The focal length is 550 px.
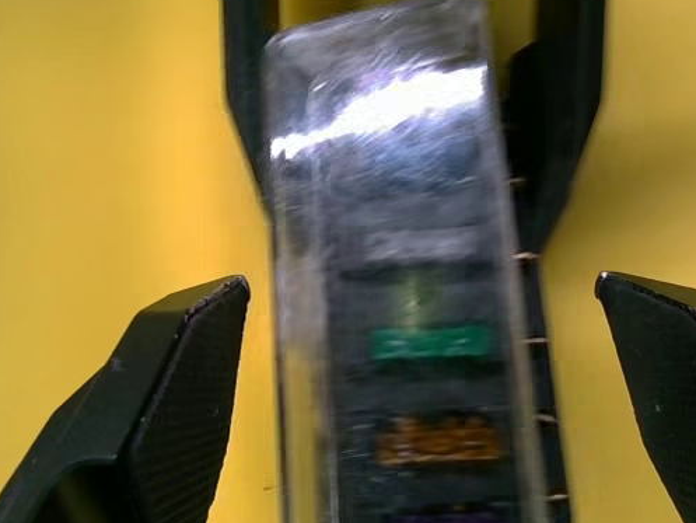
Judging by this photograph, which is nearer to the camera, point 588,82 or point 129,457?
point 129,457

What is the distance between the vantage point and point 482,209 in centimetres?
9.5

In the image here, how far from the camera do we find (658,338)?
0.264 ft

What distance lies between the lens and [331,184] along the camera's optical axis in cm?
10.3

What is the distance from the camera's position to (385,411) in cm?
9.8

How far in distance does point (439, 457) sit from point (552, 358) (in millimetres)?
36

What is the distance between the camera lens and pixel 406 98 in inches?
4.03

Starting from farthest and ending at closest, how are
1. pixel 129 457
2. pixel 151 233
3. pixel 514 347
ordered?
1. pixel 151 233
2. pixel 514 347
3. pixel 129 457

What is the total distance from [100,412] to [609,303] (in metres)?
0.084

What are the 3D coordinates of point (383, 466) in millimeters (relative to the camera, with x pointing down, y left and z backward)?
(36, -6, -98)

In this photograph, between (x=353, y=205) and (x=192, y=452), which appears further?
(x=353, y=205)

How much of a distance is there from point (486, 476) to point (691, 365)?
0.039 metres

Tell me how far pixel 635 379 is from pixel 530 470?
0.080 feet

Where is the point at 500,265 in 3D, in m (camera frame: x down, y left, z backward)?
(0.001, -0.026, -0.093)

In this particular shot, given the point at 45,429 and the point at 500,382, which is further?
the point at 500,382

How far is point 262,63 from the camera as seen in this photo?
118 millimetres

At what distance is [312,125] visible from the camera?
10.6 centimetres

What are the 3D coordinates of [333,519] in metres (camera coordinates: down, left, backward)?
(0.046, 0.003, -0.100)

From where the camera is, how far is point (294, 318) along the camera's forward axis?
0.103m

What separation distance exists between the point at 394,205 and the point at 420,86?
24 mm

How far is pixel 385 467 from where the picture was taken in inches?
3.85

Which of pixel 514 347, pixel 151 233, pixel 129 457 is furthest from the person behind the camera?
pixel 151 233

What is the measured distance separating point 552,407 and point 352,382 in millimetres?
44
